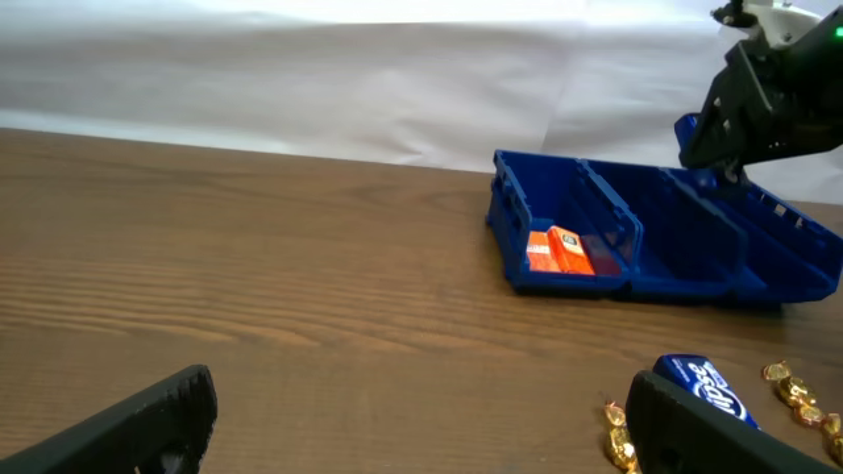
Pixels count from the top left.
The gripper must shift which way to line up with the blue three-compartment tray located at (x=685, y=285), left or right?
right
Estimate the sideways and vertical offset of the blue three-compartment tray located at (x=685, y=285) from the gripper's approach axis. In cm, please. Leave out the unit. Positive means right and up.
[23.3, -13.8]
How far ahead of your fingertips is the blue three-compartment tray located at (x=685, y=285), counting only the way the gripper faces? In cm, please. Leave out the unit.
27.3
